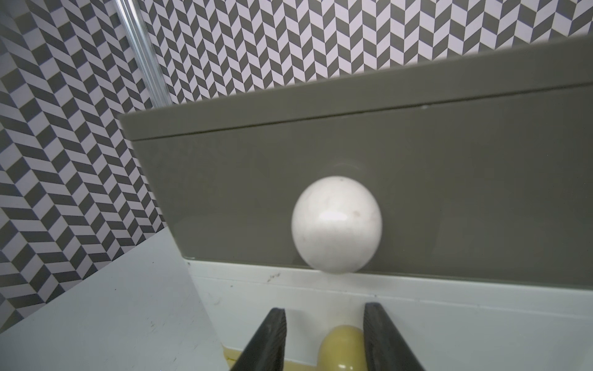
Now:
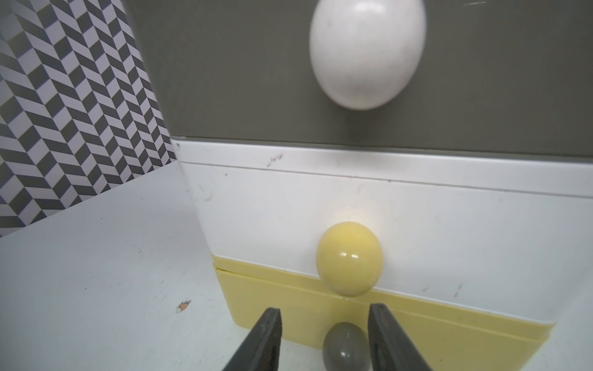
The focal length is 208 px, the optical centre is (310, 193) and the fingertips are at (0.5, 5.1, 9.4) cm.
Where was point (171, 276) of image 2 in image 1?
[183, 351]
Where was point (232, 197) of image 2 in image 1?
[238, 301]
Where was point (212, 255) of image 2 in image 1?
[223, 346]
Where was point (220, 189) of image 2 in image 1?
[227, 296]
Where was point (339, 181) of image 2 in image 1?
[332, 294]
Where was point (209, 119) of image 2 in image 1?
[215, 243]
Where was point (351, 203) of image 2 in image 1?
[345, 311]
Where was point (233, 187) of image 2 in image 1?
[239, 295]
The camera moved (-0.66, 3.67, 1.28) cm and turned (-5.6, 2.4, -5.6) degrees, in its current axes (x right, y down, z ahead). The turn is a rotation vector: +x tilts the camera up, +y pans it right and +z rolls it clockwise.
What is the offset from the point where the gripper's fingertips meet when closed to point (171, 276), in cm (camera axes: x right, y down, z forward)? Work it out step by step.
Same point in image 1: (183, 351)
Lens distortion: small, but non-square pixels can throw off triangulation
Depth by eye ≈ 22.0 cm
Right of the camera ≈ -14.9 cm
Down from the camera ≈ 8.2 cm
From the fingertips = (right, down, depth) - fingertips = (-14.9, 8.2, 22.0) - (0.5, 5.1, 9.4) = (-15.4, 3.1, 12.6) cm
If I closed now, would that point be between the fingertips? no
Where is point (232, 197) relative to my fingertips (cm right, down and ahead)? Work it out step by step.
Same point in image 1: (238, 301)
Lens distortion: small, but non-square pixels can throw off triangulation
Depth by eye ≈ 11.0 cm
Right of the camera = (x - centre x) * depth / focal length = (232 - 310) * 11.0 / 208 = -4.1 cm
Down from the camera = (y - centre y) * depth / focal length = (197 - 193) * 11.0 / 208 = 0.2 cm
From the fingertips = (right, down, depth) - fingertips = (-4.1, 0.2, 11.0) - (0.5, 5.1, 9.4) = (-4.6, -4.9, 1.6) cm
If I closed now, would that point be between the fingertips? no
